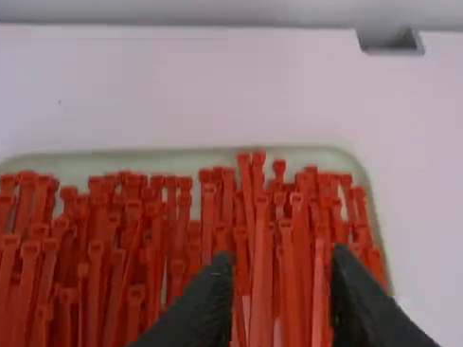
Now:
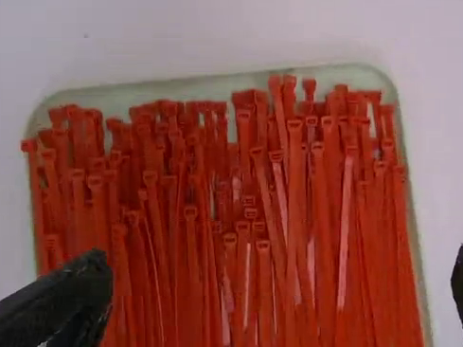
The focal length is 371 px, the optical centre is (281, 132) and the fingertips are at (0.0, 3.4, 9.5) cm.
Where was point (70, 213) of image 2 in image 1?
out of view
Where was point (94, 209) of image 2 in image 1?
[20, 284]
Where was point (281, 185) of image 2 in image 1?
[245, 265]
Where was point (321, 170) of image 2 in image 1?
[289, 249]
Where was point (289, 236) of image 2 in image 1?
[251, 328]
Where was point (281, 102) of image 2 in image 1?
[249, 179]
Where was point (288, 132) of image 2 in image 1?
[255, 209]
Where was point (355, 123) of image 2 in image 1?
[326, 204]
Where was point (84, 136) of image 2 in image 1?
[32, 204]
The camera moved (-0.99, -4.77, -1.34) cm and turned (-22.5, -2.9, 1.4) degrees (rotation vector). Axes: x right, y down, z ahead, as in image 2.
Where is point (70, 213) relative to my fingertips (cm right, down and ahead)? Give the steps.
In image 1: out of view, so can't triangulate
Depth by eye ≈ 24.1 cm
Right of the camera ≈ -13.9 cm
Down from the camera ≈ 5.3 cm
From the fingertips = (right, down, depth) - fingertips = (-13.9, 5.3, 24.1) - (0.0, 3.4, 9.5) = (-13.9, 1.9, 14.6) cm
Is that point where the fingertips would close? no
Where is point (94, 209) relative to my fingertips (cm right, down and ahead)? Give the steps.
In image 1: (20, 284)
Lens distortion: small
Corrected for the turn = (20, 284) rotated by (22.5, 2.9, -1.4) degrees = (67, 134)
Parallax in y = 134 - 209 = -75 px
Pixels from centre = 134 - 132 = 2 px
Depth = (focal length × move down - pixels from centre × move ahead) / parallax = (371 × (-4.77) - 2 × (-1.34)) / (-75) = (-1769.67 - (-2.68)) / (-75) = -1766.99 / (-75) = 23.6 cm
Right of the camera ≈ -12.1 cm
Down from the camera ≈ 4.9 cm
From the fingertips = (right, down, depth) - fingertips = (-12.1, 4.9, 23.6) - (0.0, 3.4, 9.5) = (-12.1, 1.5, 14.1) cm
Is that point where the fingertips would close? no
